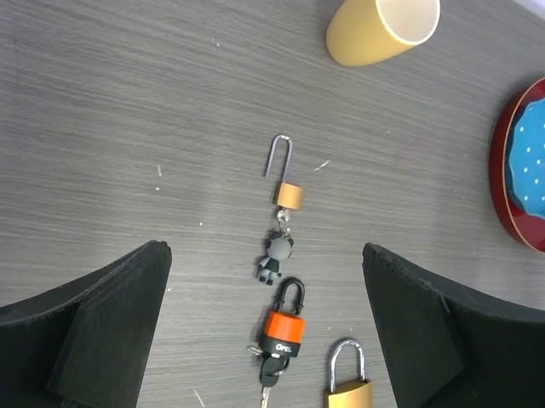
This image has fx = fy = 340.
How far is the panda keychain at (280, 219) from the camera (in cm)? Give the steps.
Actual span ≈ 15.9 cm
Opposite edges: (276, 277), (287, 136)
Span in the image = √((287 - 276)² + (277 - 136)²) = 141 px
Depth = focal length × actual span / span in the image = 340 × 15.9 / 141 = 38.3 cm
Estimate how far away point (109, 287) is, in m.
0.09
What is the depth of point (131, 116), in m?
0.32
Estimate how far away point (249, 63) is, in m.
0.36
